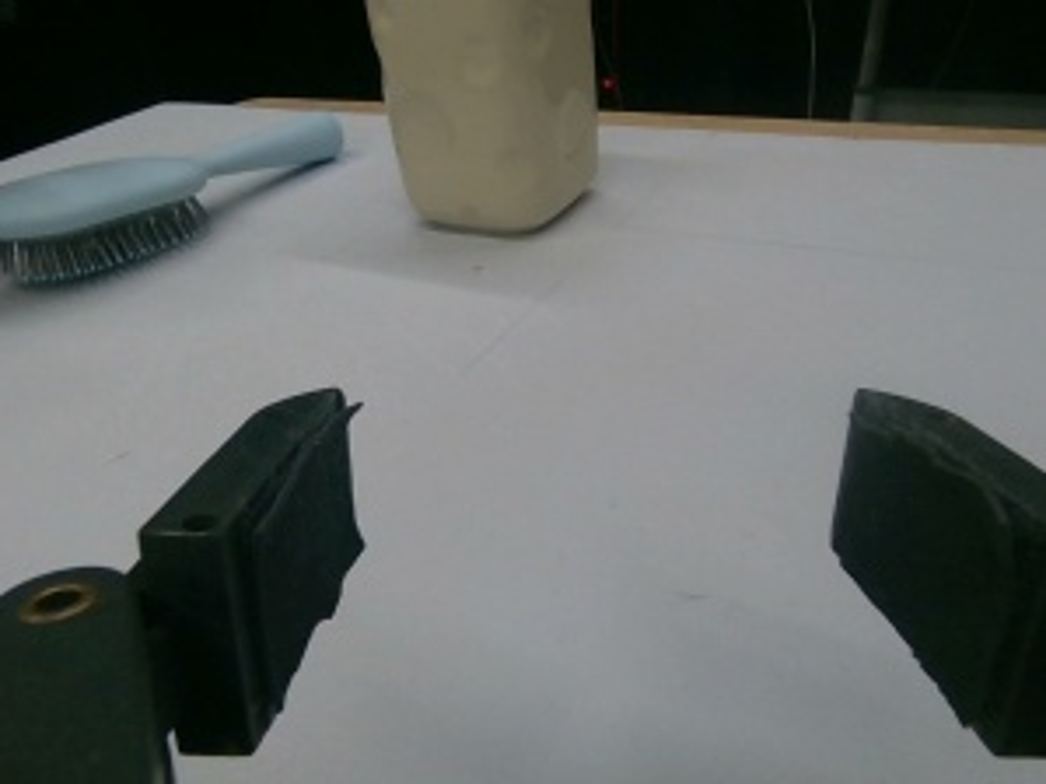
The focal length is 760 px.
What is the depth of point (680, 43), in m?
1.567
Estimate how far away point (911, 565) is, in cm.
8.6
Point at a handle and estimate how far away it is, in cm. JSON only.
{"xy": [306, 141], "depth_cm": 46.8}
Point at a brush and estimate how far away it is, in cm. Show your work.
Position in the image: (75, 222)
Edges: (144, 159), (167, 251)
Size in the image = √((167 - 144)² + (251 - 159)²) = 95 px
Real size ≈ 4.5 cm
Depth = focal length × real size / size in the image = 760 × 4.5 / 95 = 36.0 cm
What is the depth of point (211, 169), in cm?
42.7
